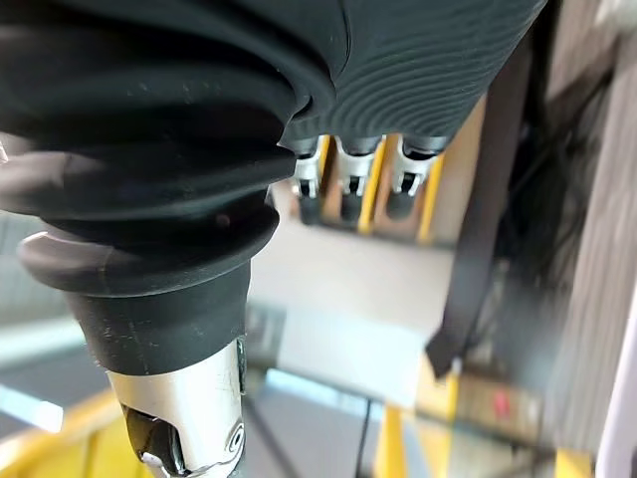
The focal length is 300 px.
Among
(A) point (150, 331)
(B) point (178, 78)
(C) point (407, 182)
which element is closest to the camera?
(B) point (178, 78)

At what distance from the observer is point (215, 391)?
83 millimetres

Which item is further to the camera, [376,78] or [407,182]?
[407,182]

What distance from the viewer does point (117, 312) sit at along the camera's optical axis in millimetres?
64

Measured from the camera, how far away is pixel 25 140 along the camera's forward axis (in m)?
0.046

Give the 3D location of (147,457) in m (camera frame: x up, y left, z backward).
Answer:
(-0.054, 0.043, -0.078)

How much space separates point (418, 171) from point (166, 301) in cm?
11.3

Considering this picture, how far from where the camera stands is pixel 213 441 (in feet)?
0.279

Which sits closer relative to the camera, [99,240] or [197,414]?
[99,240]

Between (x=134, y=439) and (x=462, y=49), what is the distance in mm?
125

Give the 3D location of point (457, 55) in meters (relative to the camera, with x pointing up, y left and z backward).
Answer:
(0.046, -0.034, -0.070)

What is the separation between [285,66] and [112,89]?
0.029 meters

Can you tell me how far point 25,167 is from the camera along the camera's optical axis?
0.152ft

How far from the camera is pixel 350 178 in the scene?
16.1 centimetres

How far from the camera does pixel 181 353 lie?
0.240 ft

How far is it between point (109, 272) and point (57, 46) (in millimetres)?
35

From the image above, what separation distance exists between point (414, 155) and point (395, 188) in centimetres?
2.4

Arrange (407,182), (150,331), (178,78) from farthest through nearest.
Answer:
(407,182) → (150,331) → (178,78)

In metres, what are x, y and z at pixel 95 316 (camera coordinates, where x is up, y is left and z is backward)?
(-0.014, 0.046, -0.064)

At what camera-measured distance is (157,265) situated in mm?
57

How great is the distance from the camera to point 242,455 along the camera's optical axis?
0.350ft

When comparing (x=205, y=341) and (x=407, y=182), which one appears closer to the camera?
(x=205, y=341)

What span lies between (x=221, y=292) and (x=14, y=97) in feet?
0.158
